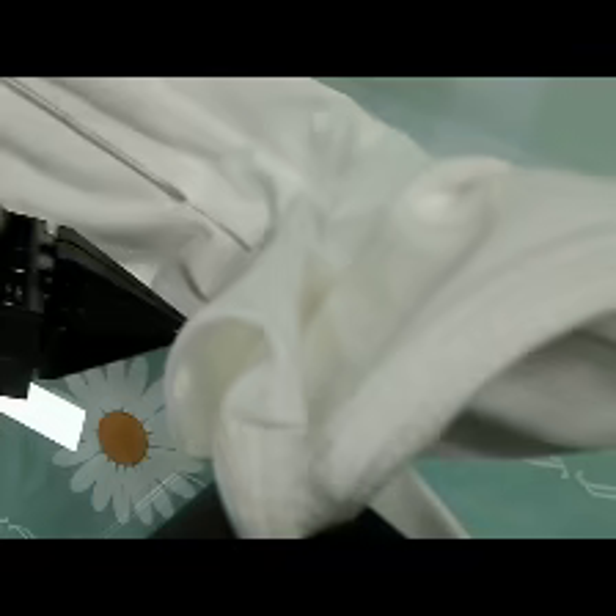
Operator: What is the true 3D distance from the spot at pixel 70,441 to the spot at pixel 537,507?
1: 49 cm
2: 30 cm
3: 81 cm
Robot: 2
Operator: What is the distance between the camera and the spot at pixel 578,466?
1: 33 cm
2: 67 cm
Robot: 1
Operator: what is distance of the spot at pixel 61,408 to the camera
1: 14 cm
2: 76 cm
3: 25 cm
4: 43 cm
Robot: 4
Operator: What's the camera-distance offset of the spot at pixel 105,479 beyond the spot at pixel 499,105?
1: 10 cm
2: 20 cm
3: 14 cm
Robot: 3
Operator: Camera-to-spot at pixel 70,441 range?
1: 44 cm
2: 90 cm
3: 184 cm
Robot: 1
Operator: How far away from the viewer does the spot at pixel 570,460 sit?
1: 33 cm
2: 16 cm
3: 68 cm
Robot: 1
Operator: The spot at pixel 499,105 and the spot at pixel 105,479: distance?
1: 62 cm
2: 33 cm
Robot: 2
